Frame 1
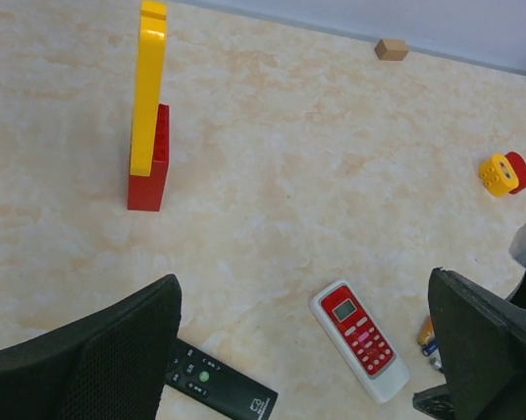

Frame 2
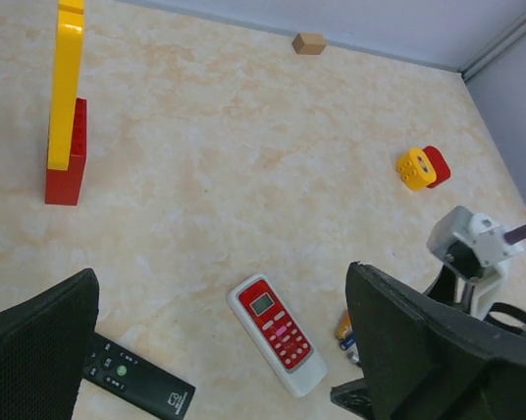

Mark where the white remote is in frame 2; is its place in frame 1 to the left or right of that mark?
Right
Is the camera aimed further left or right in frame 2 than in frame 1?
Right
